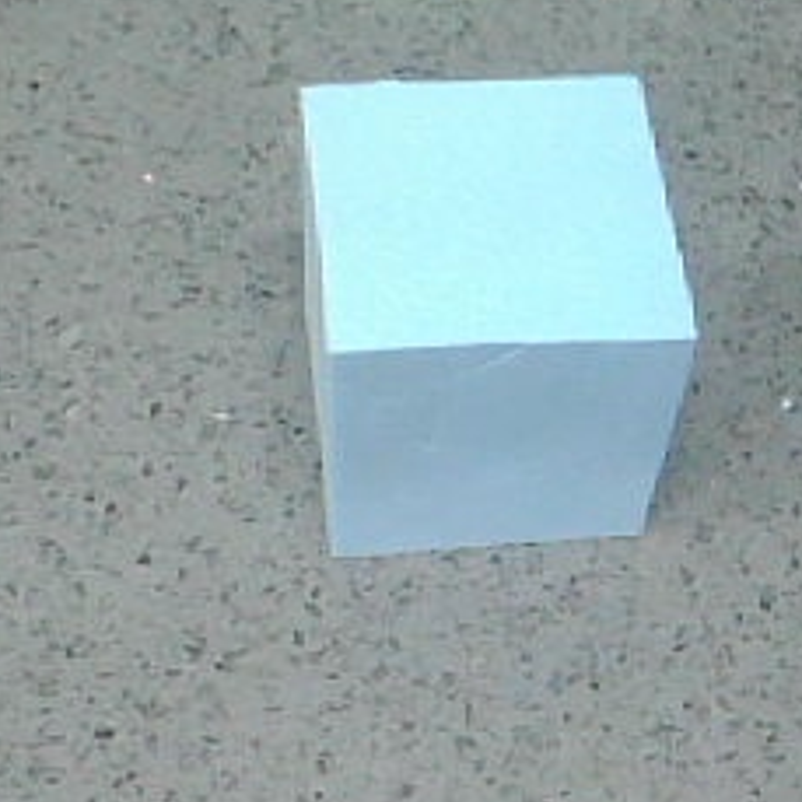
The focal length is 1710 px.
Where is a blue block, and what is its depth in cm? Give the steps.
Pixel: (499, 292)
Edges: (483, 81), (518, 542)
Size in the image = √((518 − 483)² + (542 − 81)²) = 462 px
Real size ≈ 8.2 cm
Distance from the camera = focal length × real size ÷ size in the image = 1710 × 8.2 ÷ 462 = 30.4 cm
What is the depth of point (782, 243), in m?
0.371
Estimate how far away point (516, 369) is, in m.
0.278
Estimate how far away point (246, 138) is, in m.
0.370
